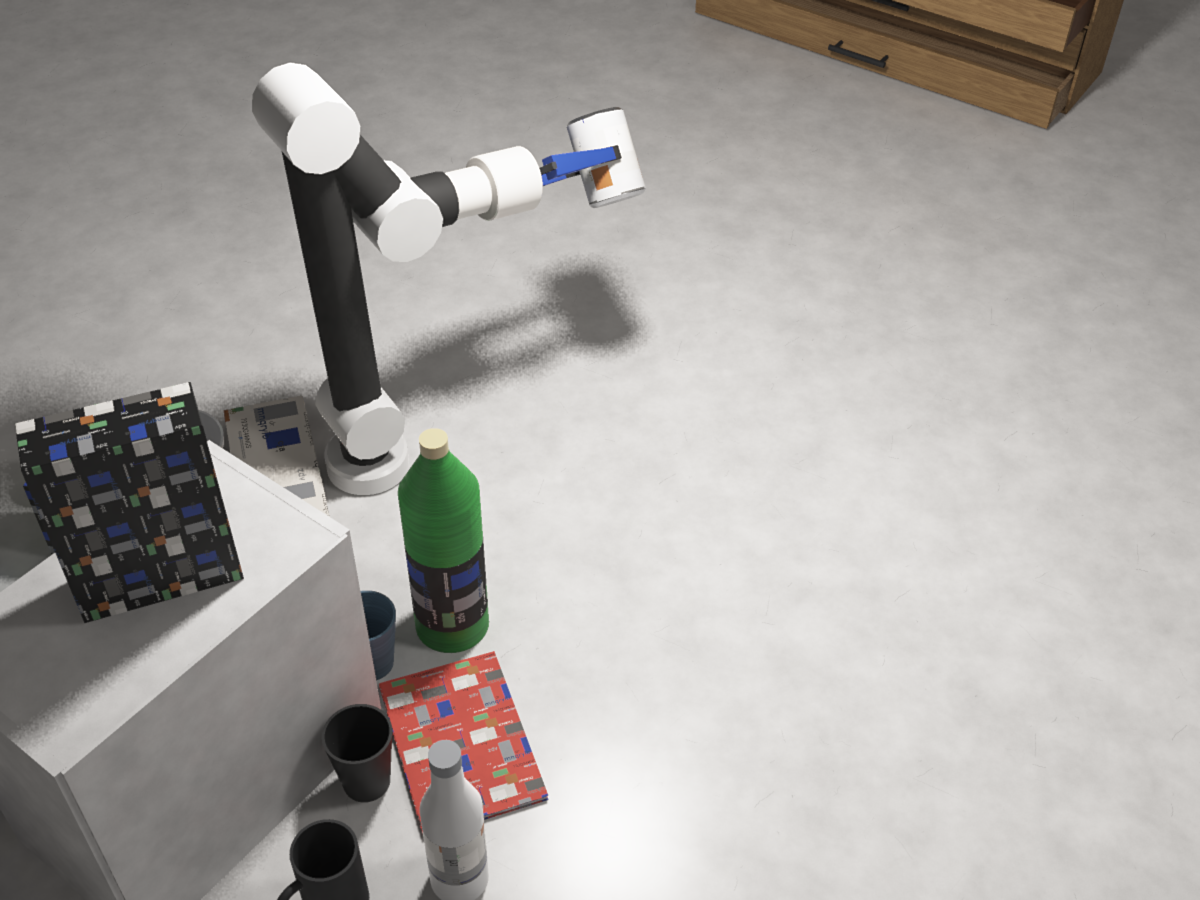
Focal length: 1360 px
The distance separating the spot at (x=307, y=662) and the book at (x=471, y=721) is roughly twenty-five centimetres.
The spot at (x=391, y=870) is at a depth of one hundred forty centimetres.
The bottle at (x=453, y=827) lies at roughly one hundred twenty-seven centimetres from the camera.
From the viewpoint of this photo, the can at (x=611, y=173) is one hundred sixty-seven centimetres away.
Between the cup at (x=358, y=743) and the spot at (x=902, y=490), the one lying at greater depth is the spot at (x=902, y=490).
